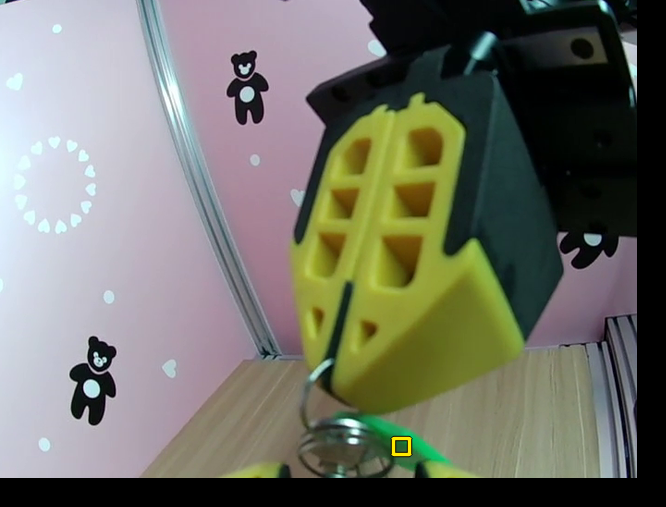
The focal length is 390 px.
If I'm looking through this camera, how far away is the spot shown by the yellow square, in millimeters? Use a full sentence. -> The spot shown by the yellow square is at a depth of 82 millimetres.
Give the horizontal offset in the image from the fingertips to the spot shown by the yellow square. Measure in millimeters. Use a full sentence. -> The lateral shift required before the jaws line up with the spot shown by the yellow square is 9 millimetres right.
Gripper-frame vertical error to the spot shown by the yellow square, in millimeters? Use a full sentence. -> Viewed through the wrist-mounted camera, the spot shown by the yellow square is displaced vertically from the gripper's boresight by 15 millimetres up.
